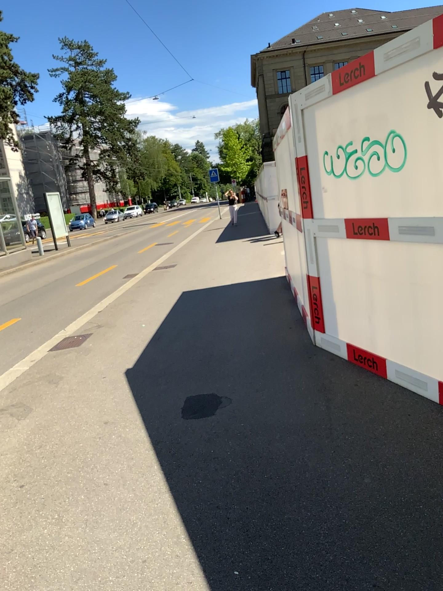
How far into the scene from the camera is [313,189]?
13.1 feet

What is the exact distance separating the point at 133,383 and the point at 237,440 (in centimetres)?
146

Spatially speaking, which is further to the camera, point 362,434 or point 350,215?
point 350,215

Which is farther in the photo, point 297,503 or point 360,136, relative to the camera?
point 360,136

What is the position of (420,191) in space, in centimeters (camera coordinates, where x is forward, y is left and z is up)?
(281, -112, 58)

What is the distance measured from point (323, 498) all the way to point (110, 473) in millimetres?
1214

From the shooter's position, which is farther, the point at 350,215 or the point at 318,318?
the point at 318,318

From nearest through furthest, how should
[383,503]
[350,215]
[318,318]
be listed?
[383,503], [350,215], [318,318]

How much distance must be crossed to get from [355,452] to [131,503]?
1184 millimetres

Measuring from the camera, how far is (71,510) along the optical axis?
2.49 metres

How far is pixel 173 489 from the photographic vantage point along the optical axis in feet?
8.32

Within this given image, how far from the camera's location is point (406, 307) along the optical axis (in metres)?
3.17

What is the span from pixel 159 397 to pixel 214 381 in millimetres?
462

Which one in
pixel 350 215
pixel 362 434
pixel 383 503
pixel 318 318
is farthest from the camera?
pixel 318 318

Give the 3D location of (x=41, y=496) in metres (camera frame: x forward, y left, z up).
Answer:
(2.67, 0.97, -1.09)

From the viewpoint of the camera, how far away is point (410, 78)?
8.84ft

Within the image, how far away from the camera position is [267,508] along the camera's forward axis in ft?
7.48

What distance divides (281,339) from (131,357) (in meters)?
1.51

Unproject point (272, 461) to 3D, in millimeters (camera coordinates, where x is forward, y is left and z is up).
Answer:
(2658, -268, -901)

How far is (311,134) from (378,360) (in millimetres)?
1795

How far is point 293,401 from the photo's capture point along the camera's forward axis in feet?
11.0

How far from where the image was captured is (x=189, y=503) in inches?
94.4

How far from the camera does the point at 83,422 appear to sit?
3559mm
